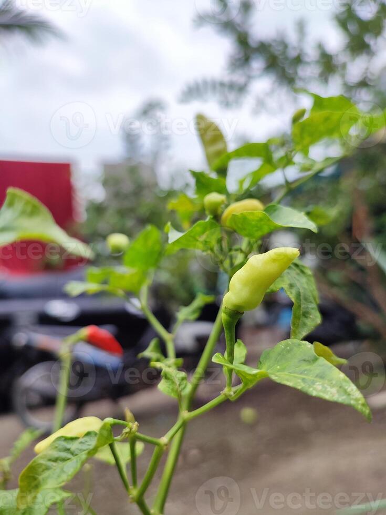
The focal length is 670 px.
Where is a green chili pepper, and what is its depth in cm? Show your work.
Location: (257, 278)
Endpoints: (225, 307), (290, 247)
Apparent size = √((290 − 225)² + (307 − 247)²) = 88 px
Physical size ≈ 3.1 cm
Depth = focal length × physical size ÷ apparent size = 670 × 3.1 ÷ 88 = 23.6 cm
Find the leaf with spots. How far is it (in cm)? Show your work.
Location: (311, 374)
Endpoints: (264, 351), (371, 413)
Apparent size = √((371 − 264)² + (413 − 351)²) = 124 px
Physical size ≈ 4.0 cm
Depth = focal length × physical size ÷ apparent size = 670 × 4.0 ÷ 124 = 21.6 cm
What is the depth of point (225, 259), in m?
0.300
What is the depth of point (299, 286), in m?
0.261
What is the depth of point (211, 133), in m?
0.329
